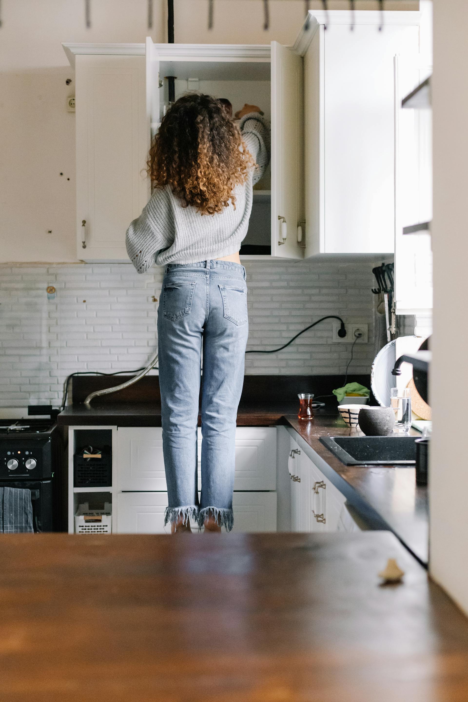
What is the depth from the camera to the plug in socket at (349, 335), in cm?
310.7
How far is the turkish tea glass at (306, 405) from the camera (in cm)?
252.9
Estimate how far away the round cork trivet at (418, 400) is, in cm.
223.6
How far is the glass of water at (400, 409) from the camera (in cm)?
203.9
